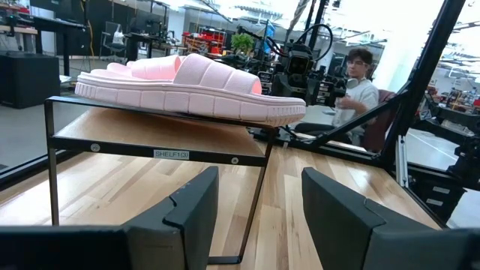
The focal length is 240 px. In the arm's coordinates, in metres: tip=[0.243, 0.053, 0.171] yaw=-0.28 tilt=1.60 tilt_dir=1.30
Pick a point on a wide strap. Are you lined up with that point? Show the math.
Wide strap: at (202, 72)
Going straight down, the gripper lands: below the image
Gap right in the image: about -0.053 m
Gap up in the image: about 0.134 m
Image right, in the arm's axes = (cos(yaw), sin(yaw)) = (cos(-0.28), sin(-0.28)) = (0.961, -0.276)
Image up, in the arm's axes = (-sin(yaw), cos(yaw)) = (0.276, 0.961)
Move = gap right * image right + gap up * image up = -0.053 * (0.961, -0.276) + 0.134 * (0.276, 0.961) = (-0.014, 0.143) m
Goal = tip + move = (0.243, 0.053) + (-0.014, 0.143) = (0.229, 0.196) m
Distance to move = sqrt((-0.014)^2 + 0.143^2) = 0.144 m
Lined up (within 0.02 m)? 0.144 >= 0.02, so no
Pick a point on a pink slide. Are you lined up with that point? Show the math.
Pink slide: at (189, 85)
Going straight down, the gripper lands: below the image
Gap right in the image: about -0.063 m
Gap up in the image: about 0.128 m
Image right, in the arm's axes = (cos(yaw), sin(yaw)) = (cos(-0.28), sin(-0.28)) = (0.961, -0.276)
Image up, in the arm's axes = (-sin(yaw), cos(yaw)) = (0.276, 0.961)
Move = gap right * image right + gap up * image up = -0.063 * (0.961, -0.276) + 0.128 * (0.276, 0.961) = (-0.025, 0.140) m
Goal = tip + move = (0.243, 0.053) + (-0.025, 0.140) = (0.218, 0.193) m
Distance to move = sqrt((-0.025)^2 + 0.140^2) = 0.142 m
Lined up (within 0.02 m)? 0.142 >= 0.02, so no
